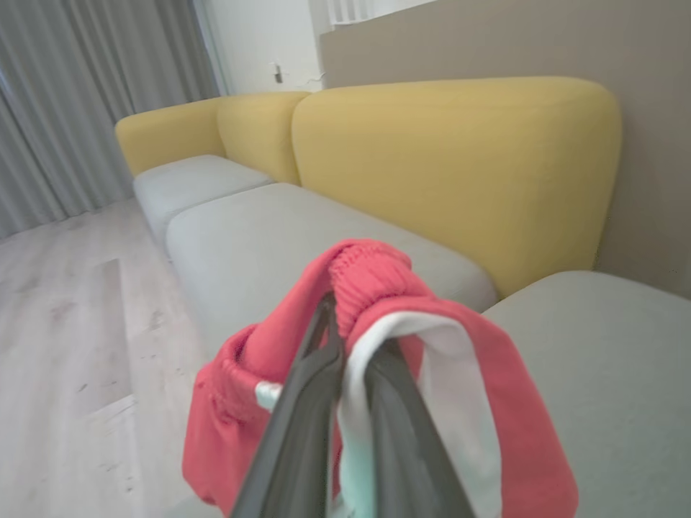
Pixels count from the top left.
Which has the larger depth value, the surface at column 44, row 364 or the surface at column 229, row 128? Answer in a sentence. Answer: Out of the surface at column 44, row 364 and the surface at column 229, row 128, the one further from the camera is the surface at column 229, row 128.
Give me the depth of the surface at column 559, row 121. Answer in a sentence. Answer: The scene depth at the surface at column 559, row 121 is 63.6 centimeters.
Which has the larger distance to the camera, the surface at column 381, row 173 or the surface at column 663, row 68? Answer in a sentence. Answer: Of the pair the surface at column 381, row 173 and the surface at column 663, row 68, the one farther out is the surface at column 381, row 173.
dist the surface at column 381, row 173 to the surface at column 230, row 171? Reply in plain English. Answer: Straight-line distance, the surface at column 381, row 173 to the surface at column 230, row 171: 107.5 centimeters.
